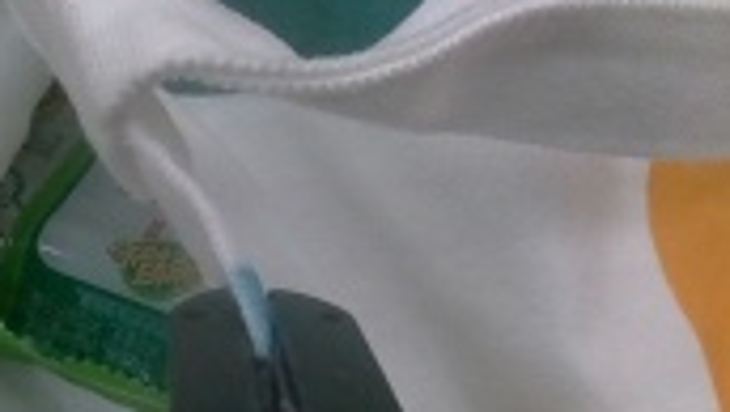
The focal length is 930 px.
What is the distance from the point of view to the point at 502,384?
195 millimetres

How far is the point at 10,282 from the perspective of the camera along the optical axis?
0.181 metres

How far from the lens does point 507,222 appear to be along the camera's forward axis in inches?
7.93

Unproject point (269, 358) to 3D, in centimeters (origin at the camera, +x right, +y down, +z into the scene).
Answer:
(-0.9, 1.5, 9.0)

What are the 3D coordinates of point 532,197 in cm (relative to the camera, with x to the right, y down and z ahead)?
(3.4, -0.1, 20.5)

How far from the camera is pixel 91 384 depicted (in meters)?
0.177

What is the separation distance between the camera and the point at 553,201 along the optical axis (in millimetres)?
207

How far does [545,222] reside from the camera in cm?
20.4

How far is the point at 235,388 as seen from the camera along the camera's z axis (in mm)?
82

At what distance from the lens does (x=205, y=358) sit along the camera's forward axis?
0.087m

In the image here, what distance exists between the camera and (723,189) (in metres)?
0.218
